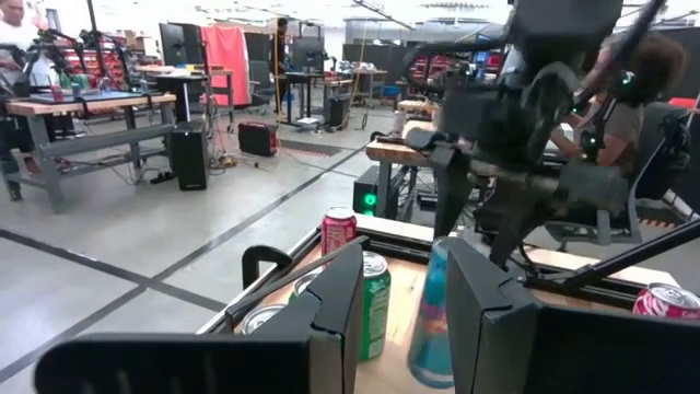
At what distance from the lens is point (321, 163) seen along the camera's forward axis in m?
4.435

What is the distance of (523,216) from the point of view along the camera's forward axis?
0.888 ft

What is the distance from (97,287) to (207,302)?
0.669 m

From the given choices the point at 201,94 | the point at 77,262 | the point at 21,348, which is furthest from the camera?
the point at 201,94

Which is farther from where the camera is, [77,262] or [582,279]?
[77,262]

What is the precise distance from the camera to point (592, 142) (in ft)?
5.327

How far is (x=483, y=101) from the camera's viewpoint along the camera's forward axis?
23.9 centimetres

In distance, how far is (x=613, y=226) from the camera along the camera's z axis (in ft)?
5.978

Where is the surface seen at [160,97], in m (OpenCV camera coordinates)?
(-1.789, -0.950, 3.280)

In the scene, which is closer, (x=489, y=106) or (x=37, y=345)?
(x=489, y=106)

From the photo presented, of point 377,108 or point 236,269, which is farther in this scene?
point 377,108

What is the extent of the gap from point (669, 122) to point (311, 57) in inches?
183.06

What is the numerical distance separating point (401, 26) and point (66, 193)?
15.207 ft

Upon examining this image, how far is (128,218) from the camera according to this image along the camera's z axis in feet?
9.392

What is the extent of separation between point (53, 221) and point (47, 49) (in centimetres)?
135.3

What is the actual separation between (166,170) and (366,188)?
264.0 centimetres

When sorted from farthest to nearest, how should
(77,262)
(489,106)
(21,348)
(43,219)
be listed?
(43,219) > (77,262) > (21,348) > (489,106)

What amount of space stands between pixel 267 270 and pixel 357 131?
5210 millimetres

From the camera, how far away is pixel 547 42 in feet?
0.711

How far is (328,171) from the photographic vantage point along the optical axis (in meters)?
4.205

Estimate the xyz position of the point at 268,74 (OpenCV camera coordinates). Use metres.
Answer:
(-1.343, -2.006, 5.678)

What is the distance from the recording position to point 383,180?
1975mm

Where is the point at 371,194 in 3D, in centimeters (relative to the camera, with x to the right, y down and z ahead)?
(12.6, -3.7, 233.0)
